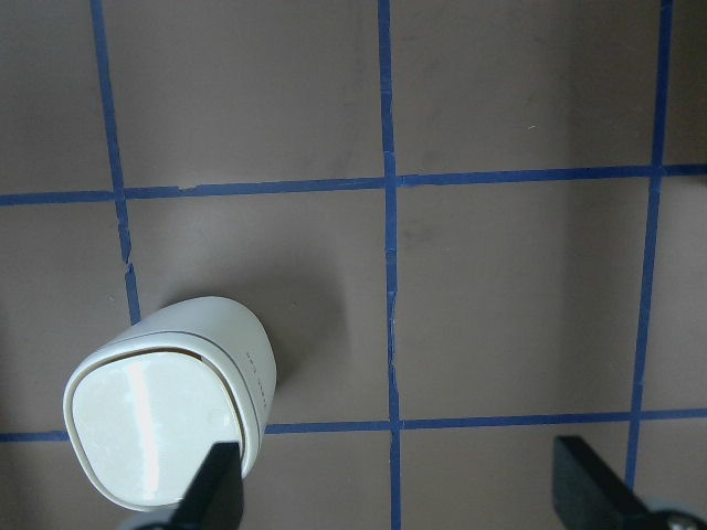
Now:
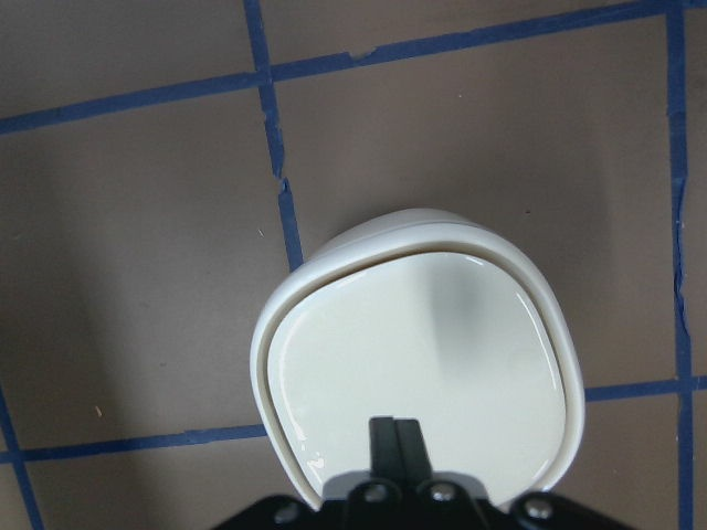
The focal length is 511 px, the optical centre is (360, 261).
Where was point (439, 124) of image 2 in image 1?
[237, 240]
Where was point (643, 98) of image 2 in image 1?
[370, 239]
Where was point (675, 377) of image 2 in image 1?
[388, 419]
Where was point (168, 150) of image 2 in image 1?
[48, 236]
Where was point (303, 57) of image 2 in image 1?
[146, 186]
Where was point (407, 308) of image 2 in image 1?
[151, 380]
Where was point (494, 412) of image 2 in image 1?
[201, 441]
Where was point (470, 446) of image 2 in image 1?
[187, 460]
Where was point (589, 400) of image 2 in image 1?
[332, 430]
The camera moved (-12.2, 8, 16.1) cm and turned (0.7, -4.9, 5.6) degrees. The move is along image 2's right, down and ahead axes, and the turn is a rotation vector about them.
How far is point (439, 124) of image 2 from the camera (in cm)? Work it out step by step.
Same point in image 1: (237, 240)
Lens distortion: small
Without the rotation = (237, 240) rotated by (-0.7, 4.9, -5.6) degrees = (281, 256)
Disparity in x = 281 - 439 = -158 px
Pixels from centre = 281 - 360 = -79 px
Depth = (focal length * move right - pixels from centre * move ahead) / disparity = (511 * (-12.2) - (-79) * 16.1) / (-158) = (-6234.2 - (-1271.9)) / (-158) = -4962.3 / (-158) = 31.4 cm
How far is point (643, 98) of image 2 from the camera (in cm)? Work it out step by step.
Same point in image 1: (370, 239)
Lens distortion: small
Without the rotation = (370, 239) rotated by (-0.7, 4.9, -5.6) degrees = (412, 242)
Disparity in x = 412 - 643 = -231 px
Pixels from centre = 412 - 360 = 52 px
Depth = (focal length * move right - pixels from centre * move ahead) / disparity = (511 * (-12.2) - 52 * 16.1) / (-231) = (-6234.2 - 837.2) / (-231) = -7071.4 / (-231) = 30.6 cm
